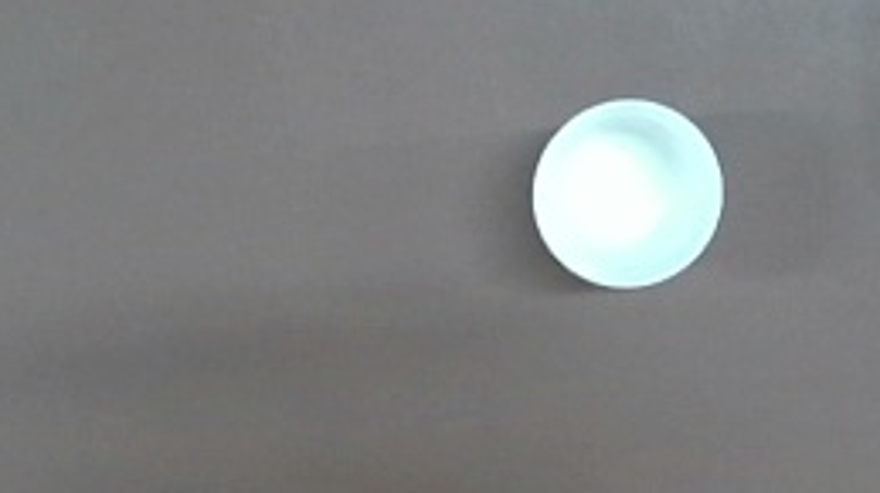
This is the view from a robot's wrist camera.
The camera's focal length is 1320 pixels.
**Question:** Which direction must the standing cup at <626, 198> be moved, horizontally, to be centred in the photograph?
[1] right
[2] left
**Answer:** 2

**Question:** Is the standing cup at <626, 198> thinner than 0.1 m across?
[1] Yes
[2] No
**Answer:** 1

